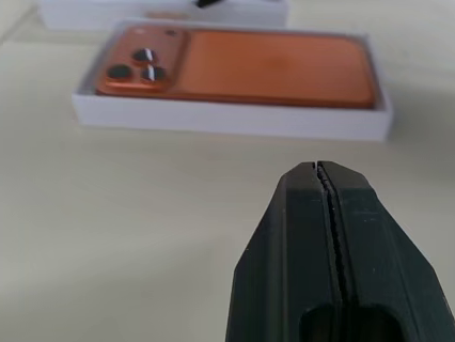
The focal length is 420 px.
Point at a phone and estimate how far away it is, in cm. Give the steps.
Location: (166, 62)
Endpoints: (105, 58), (371, 73)
Span in the image = √((371 − 105)² + (73 − 58)²) = 266 px
Real span ≈ 16.0 cm
Depth = focal length × real span ÷ span in the image = 420 × 16.0 ÷ 266 = 25.3 cm
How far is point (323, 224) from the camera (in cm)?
6.9
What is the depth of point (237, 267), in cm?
6.7
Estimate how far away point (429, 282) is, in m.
0.063
